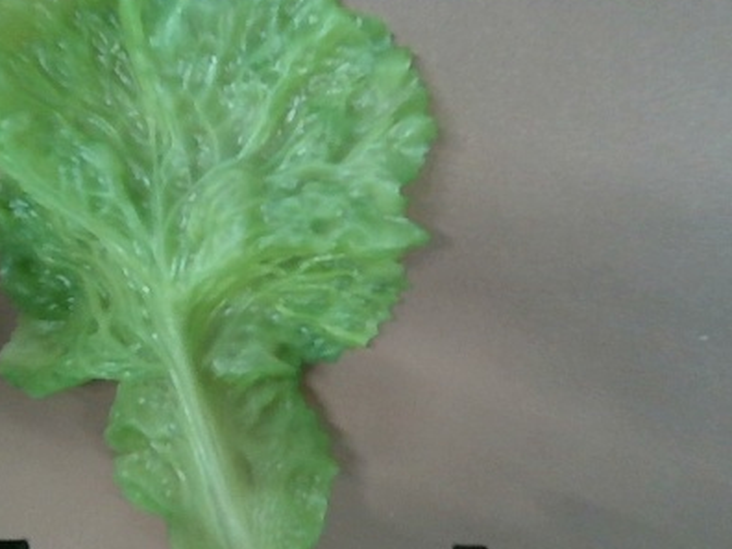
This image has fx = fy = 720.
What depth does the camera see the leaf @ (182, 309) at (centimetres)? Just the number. 16.5
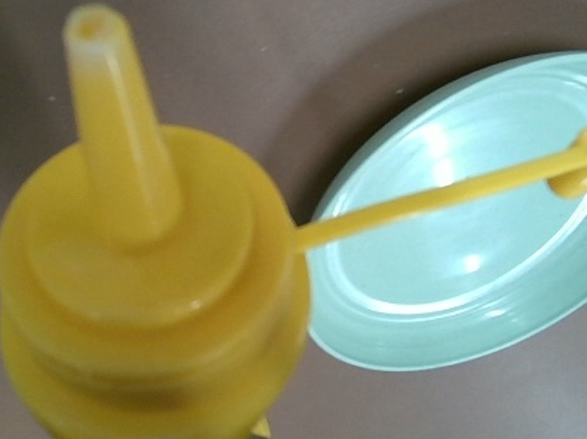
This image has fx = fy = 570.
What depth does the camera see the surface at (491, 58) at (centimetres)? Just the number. 24.8
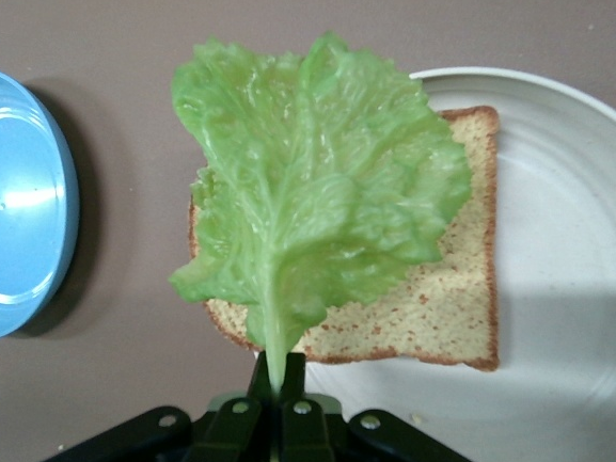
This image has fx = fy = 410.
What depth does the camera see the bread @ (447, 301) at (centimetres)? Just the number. 18.2
